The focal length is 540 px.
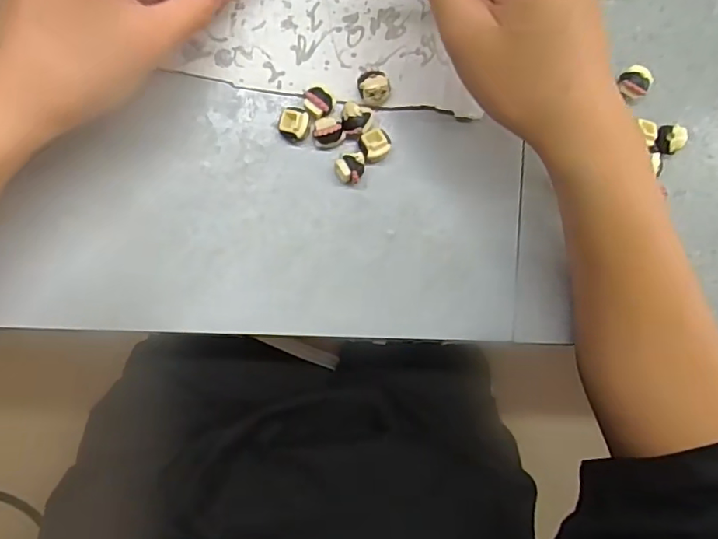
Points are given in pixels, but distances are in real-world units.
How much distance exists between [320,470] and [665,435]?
0.201 m

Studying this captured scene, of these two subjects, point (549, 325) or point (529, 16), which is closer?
point (529, 16)

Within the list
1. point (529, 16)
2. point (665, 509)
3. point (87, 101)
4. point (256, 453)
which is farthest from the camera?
point (256, 453)

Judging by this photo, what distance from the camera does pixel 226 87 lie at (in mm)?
281

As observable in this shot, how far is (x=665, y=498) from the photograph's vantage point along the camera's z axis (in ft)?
0.923

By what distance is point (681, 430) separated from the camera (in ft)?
0.890

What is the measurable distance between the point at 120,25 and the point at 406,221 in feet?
0.539

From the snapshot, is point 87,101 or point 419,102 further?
point 419,102

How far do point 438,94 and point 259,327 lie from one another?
0.158 metres

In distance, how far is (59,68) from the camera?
208 millimetres

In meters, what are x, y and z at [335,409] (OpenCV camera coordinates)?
(-0.017, 0.098, 0.388)

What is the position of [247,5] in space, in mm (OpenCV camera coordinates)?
(-58, -138, 277)

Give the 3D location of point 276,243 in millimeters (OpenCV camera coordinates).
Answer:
(-45, -15, 291)

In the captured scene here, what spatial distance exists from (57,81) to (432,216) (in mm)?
187

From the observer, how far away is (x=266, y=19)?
279mm

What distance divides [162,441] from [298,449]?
0.285 ft

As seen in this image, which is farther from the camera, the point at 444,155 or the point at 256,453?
the point at 256,453

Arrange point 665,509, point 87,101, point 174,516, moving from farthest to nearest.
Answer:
point 174,516, point 665,509, point 87,101

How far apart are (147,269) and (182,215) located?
3.3 centimetres

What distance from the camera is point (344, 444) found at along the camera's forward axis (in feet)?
1.211

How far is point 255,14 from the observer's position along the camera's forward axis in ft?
0.911

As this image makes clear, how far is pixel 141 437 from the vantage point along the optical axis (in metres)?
0.350

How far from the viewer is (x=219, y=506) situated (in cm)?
32.7
